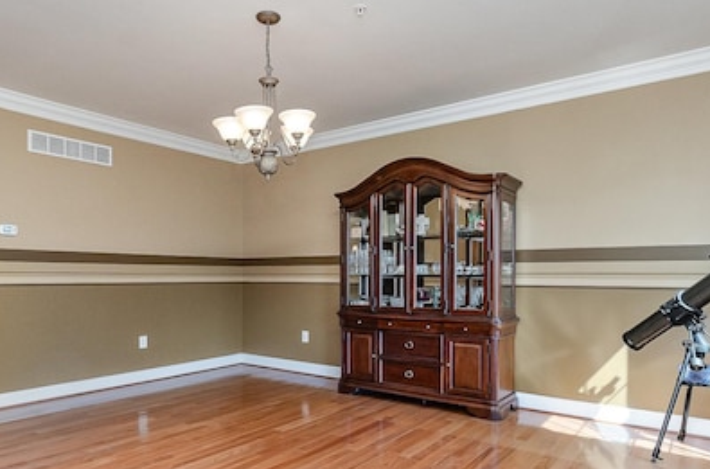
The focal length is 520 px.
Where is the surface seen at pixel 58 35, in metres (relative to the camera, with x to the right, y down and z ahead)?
(-1.84, -1.22, 3.20)

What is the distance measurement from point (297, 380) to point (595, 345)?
2.79m

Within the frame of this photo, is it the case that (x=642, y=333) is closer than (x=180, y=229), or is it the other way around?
(x=642, y=333)

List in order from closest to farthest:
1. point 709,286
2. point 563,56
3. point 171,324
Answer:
1. point 709,286
2. point 563,56
3. point 171,324

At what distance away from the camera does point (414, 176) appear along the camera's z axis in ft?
14.5

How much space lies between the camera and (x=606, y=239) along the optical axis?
4048mm

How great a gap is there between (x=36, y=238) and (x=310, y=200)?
265cm

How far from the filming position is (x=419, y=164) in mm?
4377

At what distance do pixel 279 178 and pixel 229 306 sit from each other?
1.59 m

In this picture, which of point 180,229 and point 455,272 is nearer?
point 455,272

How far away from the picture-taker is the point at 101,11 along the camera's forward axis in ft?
9.68

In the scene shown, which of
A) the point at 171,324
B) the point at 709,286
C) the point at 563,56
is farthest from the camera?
the point at 171,324

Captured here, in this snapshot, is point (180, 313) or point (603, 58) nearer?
point (603, 58)

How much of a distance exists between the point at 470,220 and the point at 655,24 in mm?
1660

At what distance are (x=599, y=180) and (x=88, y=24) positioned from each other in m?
3.64

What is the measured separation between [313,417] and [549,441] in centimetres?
165

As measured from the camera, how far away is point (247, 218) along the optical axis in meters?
6.20

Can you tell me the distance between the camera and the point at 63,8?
2.89m

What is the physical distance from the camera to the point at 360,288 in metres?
4.76

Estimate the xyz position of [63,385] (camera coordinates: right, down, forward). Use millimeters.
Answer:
(-2578, 1335, 4325)

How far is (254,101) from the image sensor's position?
4.45 meters

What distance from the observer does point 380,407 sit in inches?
166

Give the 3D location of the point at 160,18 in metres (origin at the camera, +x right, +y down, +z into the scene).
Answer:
(-1.13, -1.24, 3.06)
